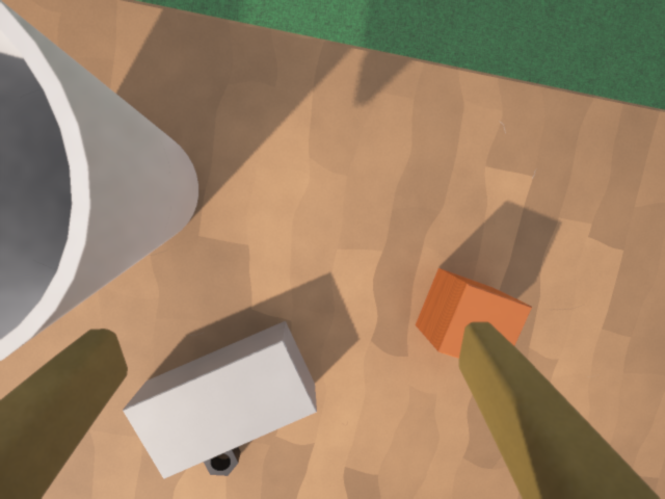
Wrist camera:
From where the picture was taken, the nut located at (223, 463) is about 18.9 cm away.
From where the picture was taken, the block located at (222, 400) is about 16.0 cm away.
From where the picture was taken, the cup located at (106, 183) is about 6.8 cm away.
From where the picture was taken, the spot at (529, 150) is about 18.0 cm away.
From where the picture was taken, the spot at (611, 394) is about 20.8 cm away.
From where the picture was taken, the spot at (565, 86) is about 110.2 cm away.
